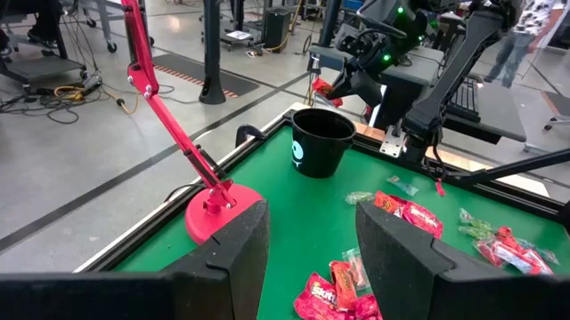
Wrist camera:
[request] Give the depth of point 166,96 relative to the camera. I need it in cm.
[reply] 279 cm
[request] How long would a straight line from point 380,247 to point 84,83 be in cm?
[reply] 334 cm
[request] What's the distance from my viewpoint to point 380,247 in cm?
[reply] 8 cm
[request] Which has the larger distance to the camera, point 219,99 or point 191,264?
[reply] point 219,99
[request] Any idea how far point 191,264 is from point 219,99 in cm?
[reply] 291 cm
